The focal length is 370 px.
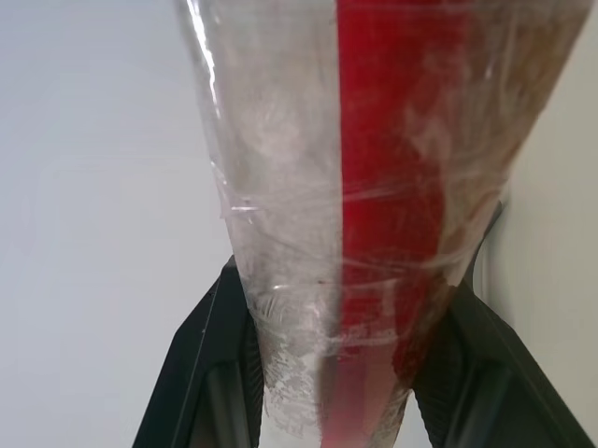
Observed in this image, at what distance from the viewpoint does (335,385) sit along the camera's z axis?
6.9 centimetres

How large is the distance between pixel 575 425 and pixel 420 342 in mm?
26

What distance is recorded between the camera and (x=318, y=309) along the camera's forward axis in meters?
0.062

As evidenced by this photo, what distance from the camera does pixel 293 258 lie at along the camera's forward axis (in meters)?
0.060

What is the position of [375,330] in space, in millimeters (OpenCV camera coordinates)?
(13, 18, 63)

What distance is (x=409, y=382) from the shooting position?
2.95 inches

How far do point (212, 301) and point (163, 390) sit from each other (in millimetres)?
17

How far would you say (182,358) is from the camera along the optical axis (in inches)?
2.39

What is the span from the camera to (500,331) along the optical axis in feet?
0.215

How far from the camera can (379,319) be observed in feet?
0.204

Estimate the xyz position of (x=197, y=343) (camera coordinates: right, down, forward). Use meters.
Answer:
(-0.017, 0.020, 0.062)

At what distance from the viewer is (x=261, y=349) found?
0.238 feet

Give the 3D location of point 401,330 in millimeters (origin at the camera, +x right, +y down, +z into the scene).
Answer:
(18, 18, 64)

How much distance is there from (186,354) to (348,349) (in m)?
0.028

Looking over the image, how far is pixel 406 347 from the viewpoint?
67 mm

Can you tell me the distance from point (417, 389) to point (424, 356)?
12 mm
